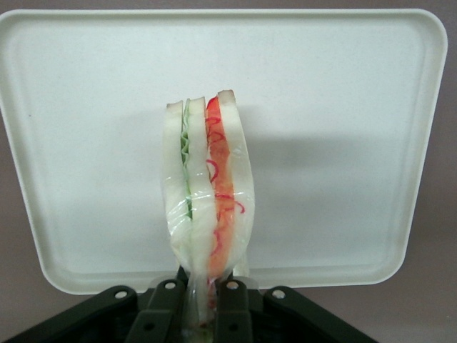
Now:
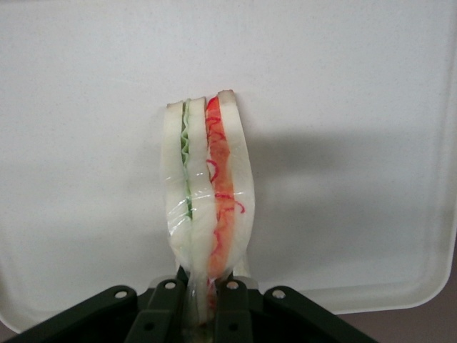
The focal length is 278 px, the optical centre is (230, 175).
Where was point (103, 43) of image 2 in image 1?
[153, 63]
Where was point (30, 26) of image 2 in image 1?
[97, 45]
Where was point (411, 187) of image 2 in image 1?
[381, 191]
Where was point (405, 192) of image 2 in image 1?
[376, 194]
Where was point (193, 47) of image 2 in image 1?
[223, 71]
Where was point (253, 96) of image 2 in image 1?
[266, 113]
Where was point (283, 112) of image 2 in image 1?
[288, 127]
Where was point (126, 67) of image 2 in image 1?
[169, 82]
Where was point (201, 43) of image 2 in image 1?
[230, 69]
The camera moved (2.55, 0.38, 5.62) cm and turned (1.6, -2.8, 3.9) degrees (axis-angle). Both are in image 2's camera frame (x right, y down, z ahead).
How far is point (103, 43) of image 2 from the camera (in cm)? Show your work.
In image 1: (153, 63)
Lens distortion: small
With the camera's turn undone = (153, 63) rotated by (-1.6, 2.8, -3.9) degrees = (161, 78)
Shift in x = 161 - 103 = 58 px
Pixels from centre = 161 - 230 = -69 px
Depth = (focal length * move right - pixels from centre * move ahead) / shift = (278 * 2.55 - (-69) * 5.62) / 58 = (708.9 - (-387.78)) / 58 = 1096.68 / 58 = 18.9 cm
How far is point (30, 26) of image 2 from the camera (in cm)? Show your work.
In image 1: (97, 45)
Lens distortion: small
With the camera's turn undone = (97, 45) rotated by (-1.6, 2.8, -3.9) degrees = (107, 66)
Shift in x = 107 - 30 = 77 px
Pixels from centre = 107 - 230 = -123 px
Depth = (focal length * move right - pixels from centre * move ahead) / shift = (278 * 2.55 - (-123) * 5.62) / 77 = (708.9 - (-691.26)) / 77 = 1400.16 / 77 = 18.2 cm
